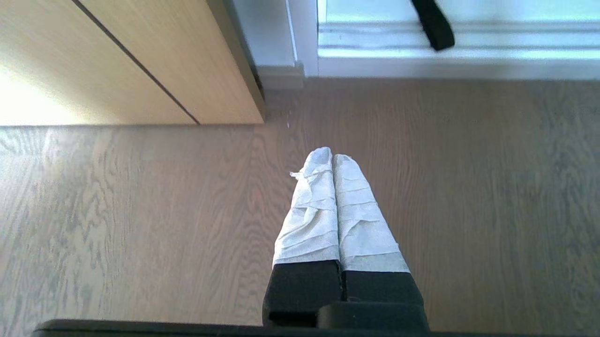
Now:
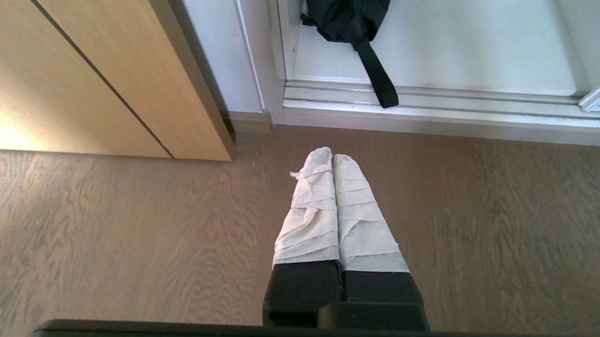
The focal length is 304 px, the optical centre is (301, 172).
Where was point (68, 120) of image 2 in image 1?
[79, 91]
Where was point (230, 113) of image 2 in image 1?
[258, 68]
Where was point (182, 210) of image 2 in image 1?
[216, 181]
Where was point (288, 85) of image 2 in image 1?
[323, 29]
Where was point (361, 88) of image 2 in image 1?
[408, 27]
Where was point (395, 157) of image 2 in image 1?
[447, 107]
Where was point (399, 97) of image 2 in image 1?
[455, 36]
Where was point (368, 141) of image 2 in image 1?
[415, 90]
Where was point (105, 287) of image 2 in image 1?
[149, 265]
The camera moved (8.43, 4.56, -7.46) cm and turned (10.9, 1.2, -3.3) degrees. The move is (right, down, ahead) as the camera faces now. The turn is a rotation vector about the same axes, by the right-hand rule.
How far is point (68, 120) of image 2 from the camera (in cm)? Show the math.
Same point in image 1: (79, 91)
Lens distortion: small
With the camera's turn undone = (79, 91) rotated by (-10.9, -1.2, 3.3) degrees = (81, 137)
Shift in y = 137 − 120 = 17 px
Pixels from centre = 137 − 172 = -35 px
Depth = (focal length × move down − pixels from centre × move ahead) ÷ shift = (304 × 4.56 − (-35) × (-7.46)) ÷ 17 = (1386.24 − 261.1) ÷ 17 = 1125.14 ÷ 17 = 66.2 cm
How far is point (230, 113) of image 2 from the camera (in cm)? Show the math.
Same point in image 1: (258, 68)
Lens distortion: small
With the camera's turn undone = (258, 68) rotated by (-10.9, -1.2, 3.3) degrees = (258, 127)
Shift in x = 258 − 230 = 28 px
Pixels from centre = 258 − 301 = -43 px
Depth = (focal length × move right − pixels from centre × move ahead) ÷ shift = (304 × 8.43 − (-43) × (-7.46)) ÷ 28 = (2562.72 − 320.78) ÷ 28 = 2241.94 ÷ 28 = 80.1 cm
